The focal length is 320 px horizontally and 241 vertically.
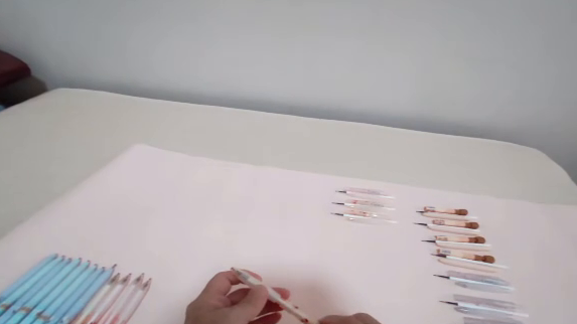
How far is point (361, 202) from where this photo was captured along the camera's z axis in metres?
0.547

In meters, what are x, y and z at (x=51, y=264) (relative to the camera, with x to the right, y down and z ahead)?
(-0.298, 0.173, 0.389)

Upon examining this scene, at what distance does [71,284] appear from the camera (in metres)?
0.366

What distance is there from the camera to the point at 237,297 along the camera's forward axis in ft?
0.955

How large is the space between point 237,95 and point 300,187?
39.9 centimetres

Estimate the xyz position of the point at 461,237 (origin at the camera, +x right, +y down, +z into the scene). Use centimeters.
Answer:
(27.3, 16.0, 49.3)

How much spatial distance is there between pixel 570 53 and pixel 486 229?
1.838 feet

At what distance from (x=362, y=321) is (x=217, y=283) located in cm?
13.9

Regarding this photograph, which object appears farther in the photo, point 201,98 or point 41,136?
point 201,98

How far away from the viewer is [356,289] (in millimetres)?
400

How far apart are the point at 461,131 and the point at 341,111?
297mm

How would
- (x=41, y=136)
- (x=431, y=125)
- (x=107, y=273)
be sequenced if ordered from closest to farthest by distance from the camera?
(x=107, y=273) → (x=41, y=136) → (x=431, y=125)

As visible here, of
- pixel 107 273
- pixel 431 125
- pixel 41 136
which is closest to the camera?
pixel 107 273

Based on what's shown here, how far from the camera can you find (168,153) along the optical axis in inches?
24.80

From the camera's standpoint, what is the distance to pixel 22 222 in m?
0.447

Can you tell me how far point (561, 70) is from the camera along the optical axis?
0.712 metres

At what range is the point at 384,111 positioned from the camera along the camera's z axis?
2.573 feet

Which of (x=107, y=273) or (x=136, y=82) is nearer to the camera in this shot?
(x=107, y=273)

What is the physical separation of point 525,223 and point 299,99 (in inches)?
22.93

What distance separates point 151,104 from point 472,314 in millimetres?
785

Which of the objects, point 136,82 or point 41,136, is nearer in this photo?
point 41,136

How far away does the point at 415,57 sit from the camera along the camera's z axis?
0.715 meters

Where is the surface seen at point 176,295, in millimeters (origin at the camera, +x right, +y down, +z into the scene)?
(-133, 213, 365)
